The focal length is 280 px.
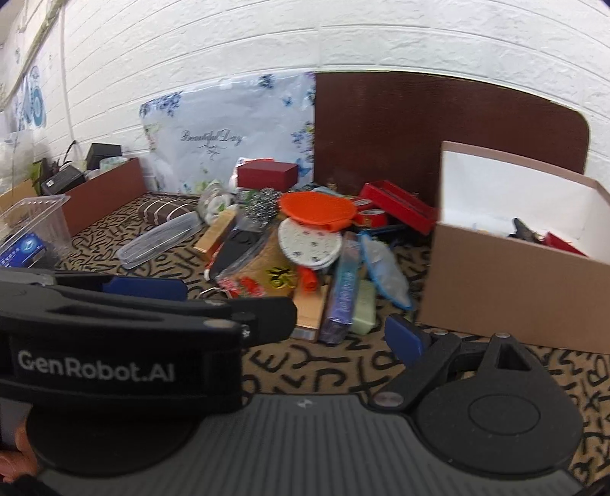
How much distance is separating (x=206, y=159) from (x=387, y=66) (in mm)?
427

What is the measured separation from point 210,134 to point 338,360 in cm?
52.0

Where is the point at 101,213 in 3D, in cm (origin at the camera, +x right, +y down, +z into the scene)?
(-51.1, -8.7, 57.7)

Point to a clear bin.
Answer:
[34, 225]

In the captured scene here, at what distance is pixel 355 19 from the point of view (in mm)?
361

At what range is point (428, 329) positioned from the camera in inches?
10.18

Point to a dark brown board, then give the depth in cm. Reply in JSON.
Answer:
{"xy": [439, 126], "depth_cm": 38.2}

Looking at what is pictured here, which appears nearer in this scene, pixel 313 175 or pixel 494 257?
pixel 494 257

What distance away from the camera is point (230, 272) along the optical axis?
0.292 metres

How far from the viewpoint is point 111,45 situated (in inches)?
20.58

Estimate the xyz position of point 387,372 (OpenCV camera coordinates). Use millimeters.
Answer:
(72, 108, 226)

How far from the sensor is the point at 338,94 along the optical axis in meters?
0.420

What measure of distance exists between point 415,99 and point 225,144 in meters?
0.383

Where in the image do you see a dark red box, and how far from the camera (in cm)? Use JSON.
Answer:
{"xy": [267, 174], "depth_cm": 40.2}

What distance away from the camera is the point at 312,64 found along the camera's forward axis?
43.3 cm

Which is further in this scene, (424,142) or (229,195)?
(229,195)

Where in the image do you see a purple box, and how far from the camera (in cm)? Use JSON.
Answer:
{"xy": [343, 290], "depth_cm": 27.5}

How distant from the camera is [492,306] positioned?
213 mm

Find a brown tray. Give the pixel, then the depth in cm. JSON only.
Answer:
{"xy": [103, 195], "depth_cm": 57.0}

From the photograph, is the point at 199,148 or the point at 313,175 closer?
the point at 313,175

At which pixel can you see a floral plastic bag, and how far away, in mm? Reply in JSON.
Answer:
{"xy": [225, 137], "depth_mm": 543}

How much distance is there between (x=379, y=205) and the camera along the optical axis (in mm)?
347

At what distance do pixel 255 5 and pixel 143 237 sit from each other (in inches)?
18.93
